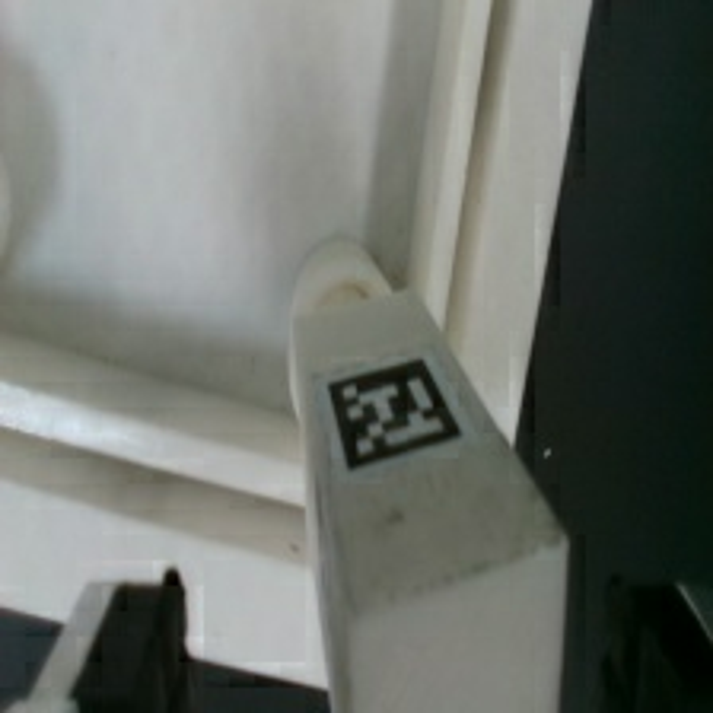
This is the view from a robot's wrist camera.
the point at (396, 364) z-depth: 10.2cm
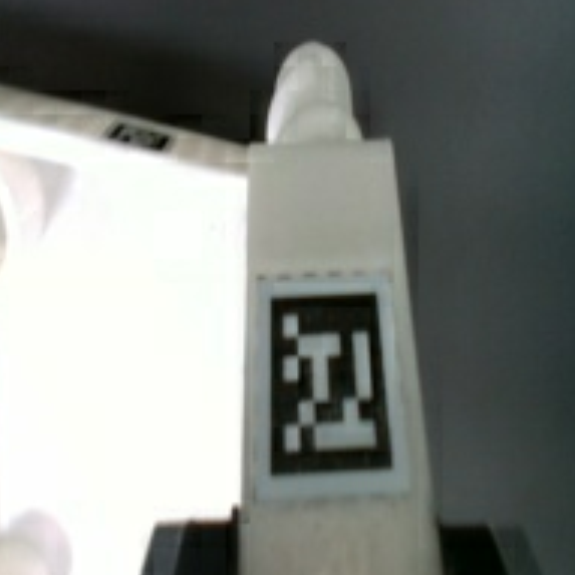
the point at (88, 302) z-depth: 21.4cm
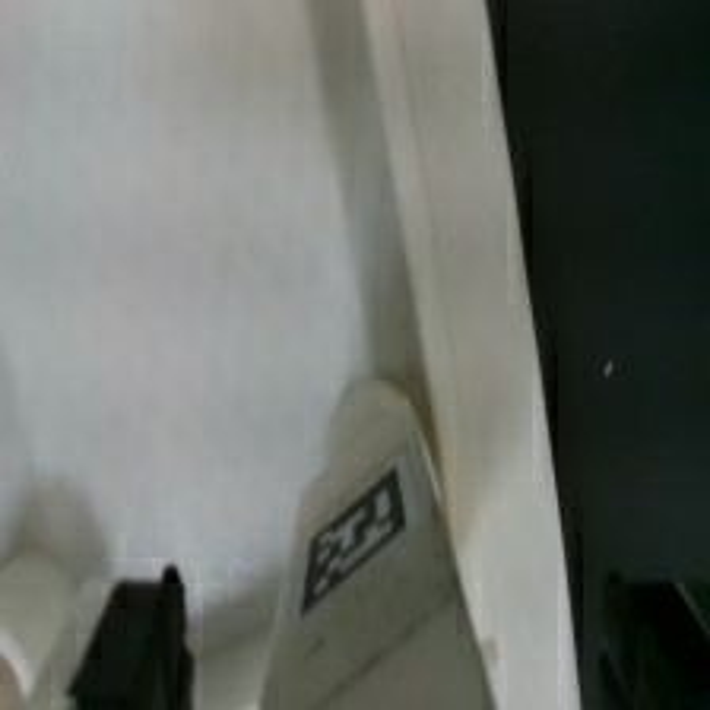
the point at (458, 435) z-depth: 13.2cm
